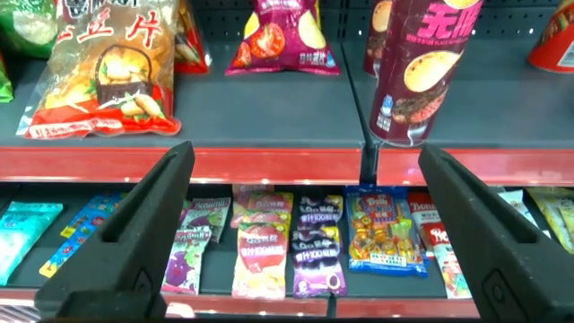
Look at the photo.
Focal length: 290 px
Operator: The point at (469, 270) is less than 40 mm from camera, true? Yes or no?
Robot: no
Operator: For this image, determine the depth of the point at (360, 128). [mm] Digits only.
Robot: 325
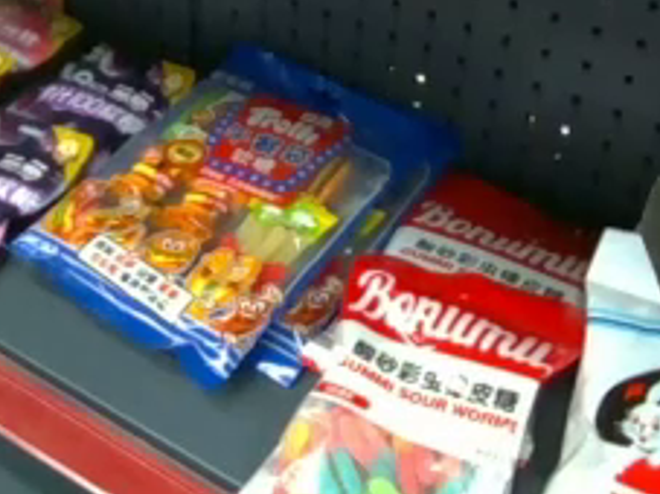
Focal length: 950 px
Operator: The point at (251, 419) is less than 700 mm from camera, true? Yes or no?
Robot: yes
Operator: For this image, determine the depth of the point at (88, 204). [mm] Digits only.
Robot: 570
